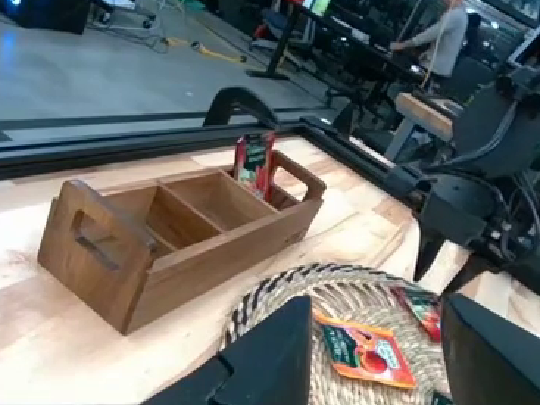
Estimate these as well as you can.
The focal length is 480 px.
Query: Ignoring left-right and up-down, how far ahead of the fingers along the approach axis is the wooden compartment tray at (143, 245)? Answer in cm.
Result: 14.4 cm
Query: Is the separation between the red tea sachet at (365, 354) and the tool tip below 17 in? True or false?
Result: True
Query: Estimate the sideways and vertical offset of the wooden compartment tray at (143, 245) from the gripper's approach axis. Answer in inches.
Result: Left 4.5 in and down 1.4 in
